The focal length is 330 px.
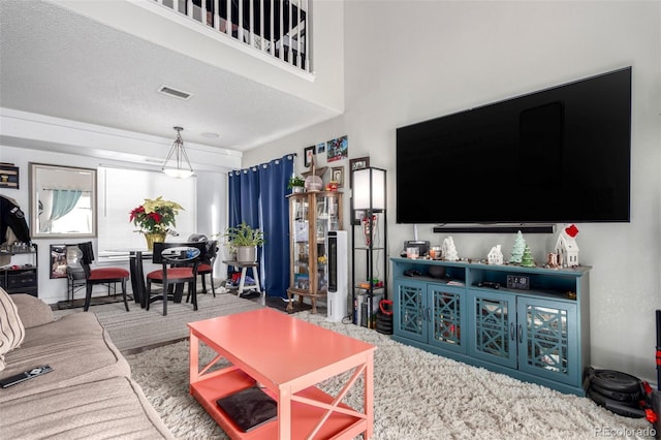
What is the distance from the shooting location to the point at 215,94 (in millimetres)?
3266

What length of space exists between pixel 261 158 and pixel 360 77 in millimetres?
2231

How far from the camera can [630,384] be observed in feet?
5.71

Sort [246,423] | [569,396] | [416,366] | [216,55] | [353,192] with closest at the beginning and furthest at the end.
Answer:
[246,423]
[569,396]
[416,366]
[216,55]
[353,192]

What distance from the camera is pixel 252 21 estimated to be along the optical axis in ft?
10.2

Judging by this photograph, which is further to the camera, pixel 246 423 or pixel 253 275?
pixel 253 275

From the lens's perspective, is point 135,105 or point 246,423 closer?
point 246,423

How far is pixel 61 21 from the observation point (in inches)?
83.6

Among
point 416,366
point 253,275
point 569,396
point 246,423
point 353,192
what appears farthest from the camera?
point 253,275

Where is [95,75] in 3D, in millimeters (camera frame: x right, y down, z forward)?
(-2039, -1250, 2822)

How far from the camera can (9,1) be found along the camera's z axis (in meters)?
1.95

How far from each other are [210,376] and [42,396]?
89 cm

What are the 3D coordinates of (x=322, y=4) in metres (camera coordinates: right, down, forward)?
(-0.09, -2.42, 3.66)

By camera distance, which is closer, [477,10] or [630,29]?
[630,29]

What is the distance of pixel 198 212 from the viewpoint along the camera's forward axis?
5867 millimetres

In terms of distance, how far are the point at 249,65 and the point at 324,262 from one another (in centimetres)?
216

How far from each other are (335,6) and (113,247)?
4606mm

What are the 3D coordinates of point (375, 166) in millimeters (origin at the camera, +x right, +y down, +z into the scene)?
(481, -569, 3479)

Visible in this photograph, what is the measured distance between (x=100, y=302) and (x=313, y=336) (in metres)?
3.92

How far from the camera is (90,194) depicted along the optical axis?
4.68 meters

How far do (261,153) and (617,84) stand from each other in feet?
14.2

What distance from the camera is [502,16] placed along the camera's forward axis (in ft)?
8.29

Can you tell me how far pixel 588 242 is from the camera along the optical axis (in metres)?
2.17
